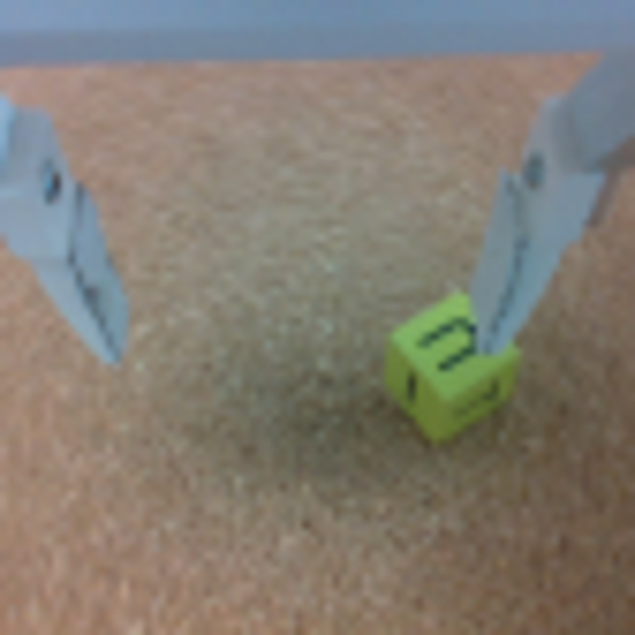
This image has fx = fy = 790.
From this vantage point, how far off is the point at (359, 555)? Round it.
Close to 27 cm.
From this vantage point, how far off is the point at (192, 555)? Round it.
Close to 27 cm.
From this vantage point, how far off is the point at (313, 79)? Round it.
Close to 41 cm.
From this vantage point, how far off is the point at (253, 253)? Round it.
Close to 34 cm.
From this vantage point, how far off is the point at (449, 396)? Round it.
Close to 27 cm.
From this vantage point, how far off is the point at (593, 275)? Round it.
Close to 34 cm.
